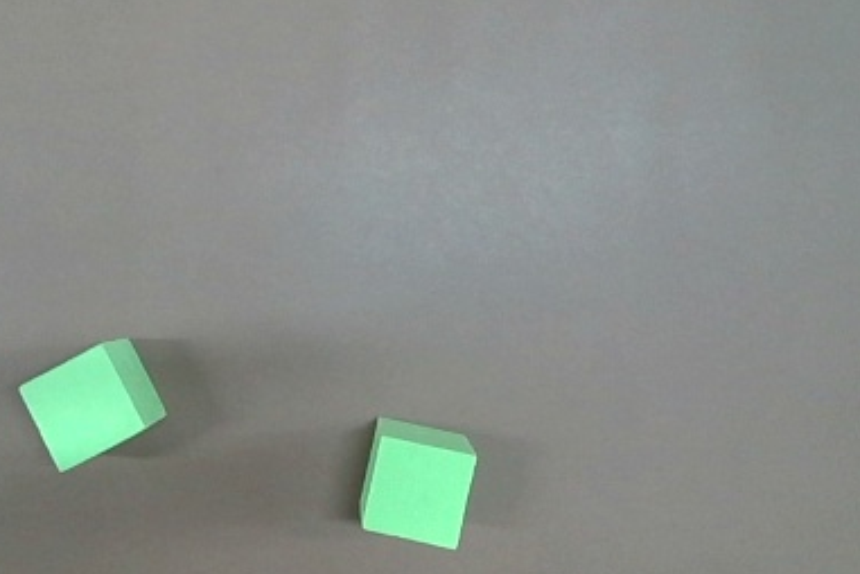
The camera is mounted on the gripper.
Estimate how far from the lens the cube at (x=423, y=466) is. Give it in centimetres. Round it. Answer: 54 centimetres
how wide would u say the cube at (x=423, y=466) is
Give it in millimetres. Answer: 62 millimetres
